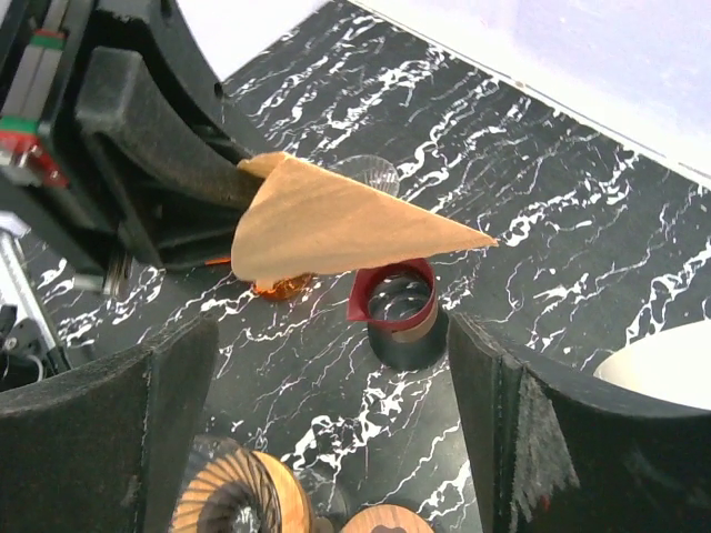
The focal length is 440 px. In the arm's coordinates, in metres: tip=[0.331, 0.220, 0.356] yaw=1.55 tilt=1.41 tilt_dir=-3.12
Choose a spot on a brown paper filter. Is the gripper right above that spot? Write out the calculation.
Brown paper filter: pixel (314, 221)
Where the gripper would land: (416, 451)
Offset right in the image ~ -0.004 m
Offset up in the image ~ 0.031 m
Image right, in the arm's axes = (cos(yaw), sin(yaw)) = (cos(1.55), sin(1.55)) = (0.021, 1.000)
Image up, in the arm's axes = (-sin(yaw), cos(yaw)) = (-1.000, 0.021)
Move = offset right * image right + offset up * image up = -0.004 * (0.021, 1.000) + 0.031 * (-1.000, 0.021) = (-0.031, -0.003) m
New position = tip + move = (0.331, 0.220) + (-0.031, -0.003) = (0.300, 0.217) m
Distance to move = sqrt((-0.031)**2 + (-0.003)**2) = 0.031 m
Lined up (within 0.02 m)? 0.031 >= 0.02, so no
